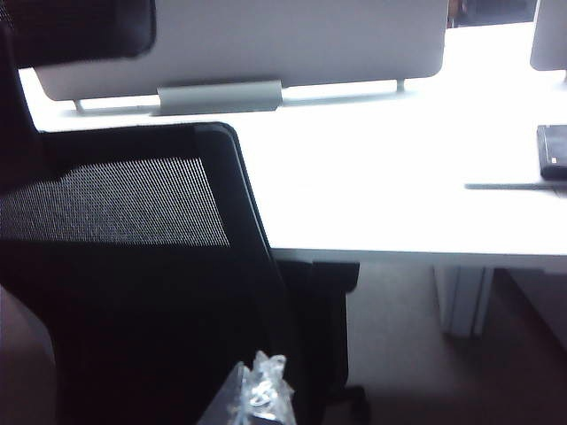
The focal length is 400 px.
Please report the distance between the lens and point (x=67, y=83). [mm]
About 1317mm.
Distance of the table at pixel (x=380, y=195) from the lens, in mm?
Roughly 651mm from the viewpoint.
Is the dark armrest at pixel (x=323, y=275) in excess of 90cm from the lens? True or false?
false
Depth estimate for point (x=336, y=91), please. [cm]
Roughly 114.8cm from the viewpoint.
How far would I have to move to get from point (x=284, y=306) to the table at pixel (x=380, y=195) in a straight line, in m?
Around 0.245m, point to point.
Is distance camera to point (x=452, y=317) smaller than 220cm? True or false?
true
